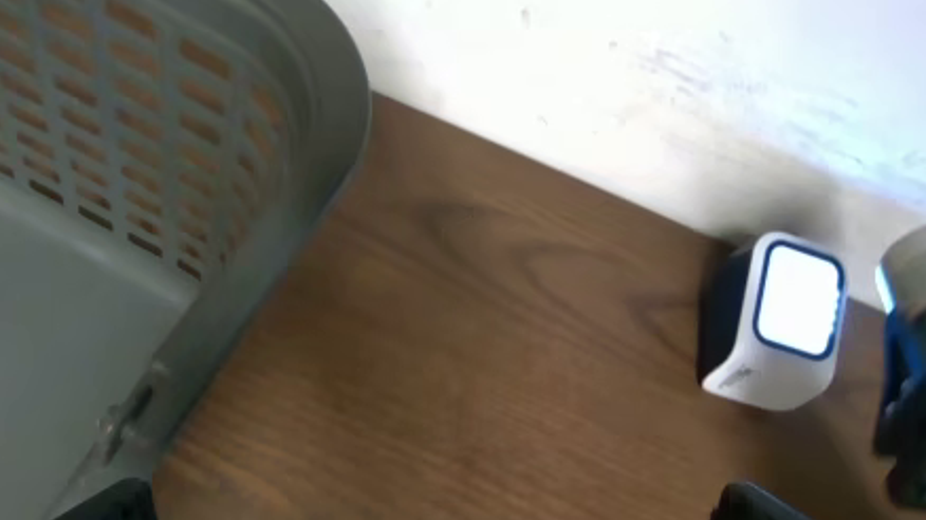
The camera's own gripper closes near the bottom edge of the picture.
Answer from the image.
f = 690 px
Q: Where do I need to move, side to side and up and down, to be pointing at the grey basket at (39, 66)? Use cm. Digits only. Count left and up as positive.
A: +20.6, +1.3
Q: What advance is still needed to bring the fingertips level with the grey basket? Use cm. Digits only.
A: 30.1
